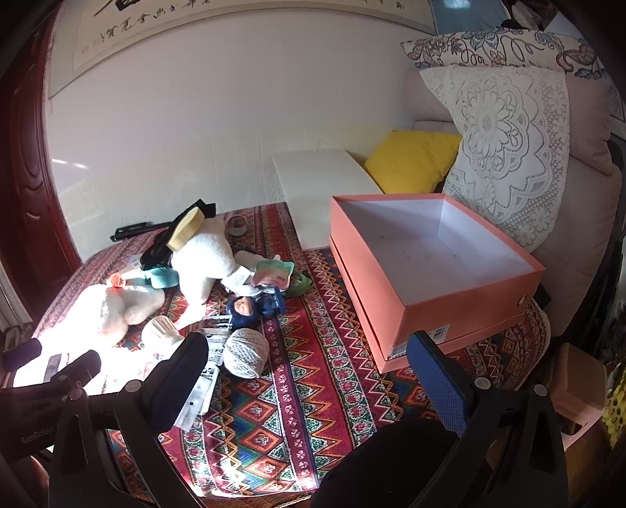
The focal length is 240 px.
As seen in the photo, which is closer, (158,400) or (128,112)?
(158,400)

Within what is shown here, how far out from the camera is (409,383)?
281 millimetres

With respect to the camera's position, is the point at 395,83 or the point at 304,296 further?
the point at 395,83

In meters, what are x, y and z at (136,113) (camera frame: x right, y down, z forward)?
(-0.659, -0.582, 0.615)

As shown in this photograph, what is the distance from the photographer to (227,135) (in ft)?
2.56

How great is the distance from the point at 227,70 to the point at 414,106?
737 mm

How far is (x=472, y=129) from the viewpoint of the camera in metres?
0.50

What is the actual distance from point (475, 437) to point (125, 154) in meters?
1.12

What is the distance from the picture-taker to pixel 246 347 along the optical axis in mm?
277

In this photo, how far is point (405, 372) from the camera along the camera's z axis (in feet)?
0.97

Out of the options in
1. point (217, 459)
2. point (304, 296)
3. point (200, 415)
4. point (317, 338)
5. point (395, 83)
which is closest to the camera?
point (217, 459)

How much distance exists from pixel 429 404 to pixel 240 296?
340 mm

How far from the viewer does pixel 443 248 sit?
0.55 meters

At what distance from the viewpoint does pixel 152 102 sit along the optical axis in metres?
0.61

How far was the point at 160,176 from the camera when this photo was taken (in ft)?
2.57

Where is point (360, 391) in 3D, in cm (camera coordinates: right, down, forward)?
(6.8, 16.5, 27.9)

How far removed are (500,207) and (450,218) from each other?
6.45 inches

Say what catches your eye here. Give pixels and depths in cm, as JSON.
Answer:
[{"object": "open pink box", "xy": [430, 258], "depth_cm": 51.5}]
